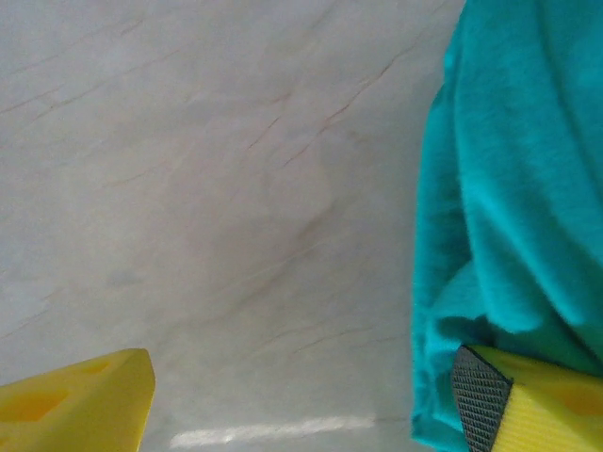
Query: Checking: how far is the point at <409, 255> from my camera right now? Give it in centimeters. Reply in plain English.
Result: Looks like 10.5 cm.
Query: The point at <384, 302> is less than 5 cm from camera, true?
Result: No
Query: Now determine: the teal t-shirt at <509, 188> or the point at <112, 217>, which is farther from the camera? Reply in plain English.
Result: The point at <112, 217> is more distant.
